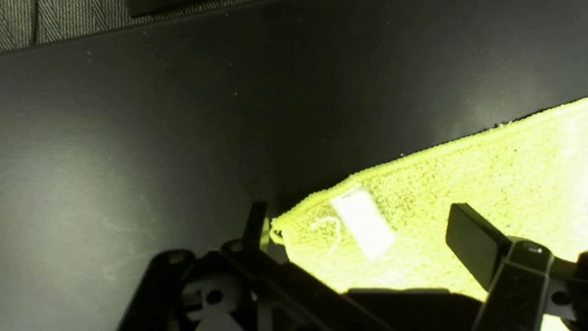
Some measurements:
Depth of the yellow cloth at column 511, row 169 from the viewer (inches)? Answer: roughly 7.0 in
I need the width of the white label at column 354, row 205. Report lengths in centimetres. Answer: roughly 1.9 cm
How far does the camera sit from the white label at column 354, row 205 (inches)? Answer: roughly 7.0 in
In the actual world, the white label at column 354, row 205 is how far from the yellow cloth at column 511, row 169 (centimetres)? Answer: roughly 8.5 cm
